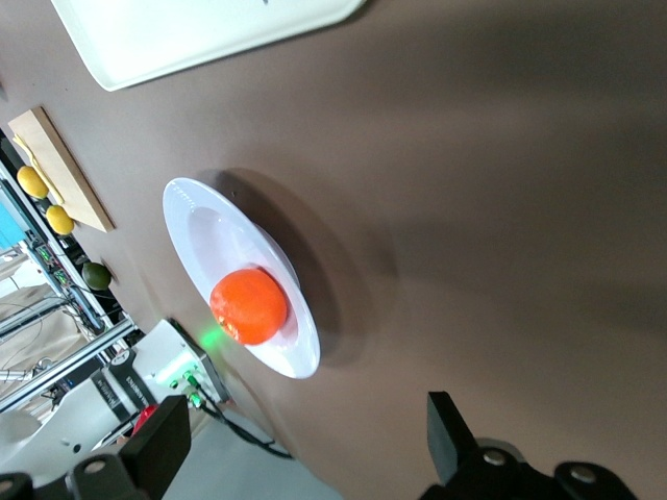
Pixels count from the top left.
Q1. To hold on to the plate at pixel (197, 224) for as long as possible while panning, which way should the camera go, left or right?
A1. Left

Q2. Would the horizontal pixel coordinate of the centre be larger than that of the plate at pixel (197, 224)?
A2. Yes

